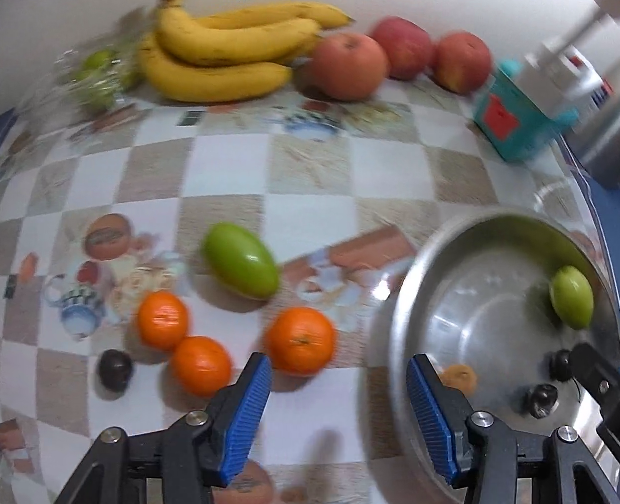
**depth from camera for the spot at pixel <110, 326>
[cm] Leave out the unit.**
18.0

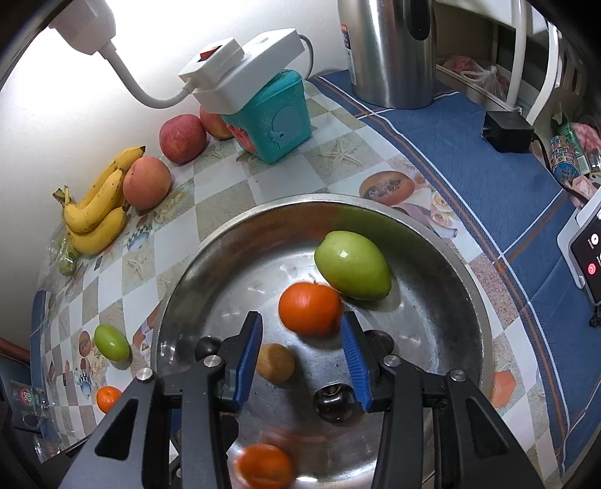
**depth from camera for the spot at pixel <262, 211>
[cm] Leave out the unit.**
16.7

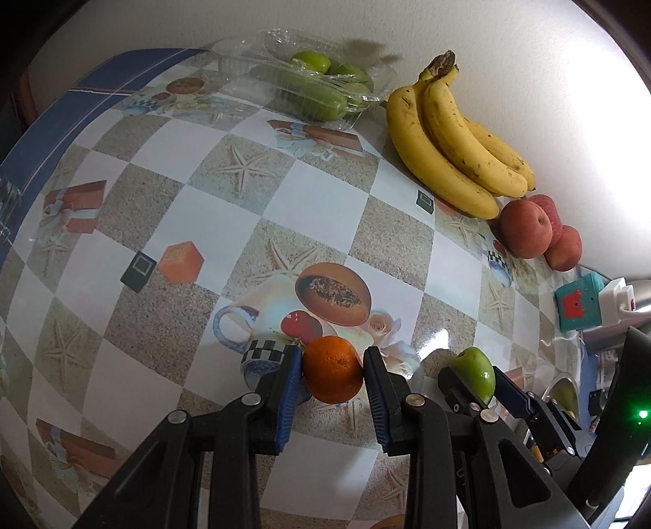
**depth from camera for the spot at pixel <514, 265>
[cm] Leave out the unit.**
24.2

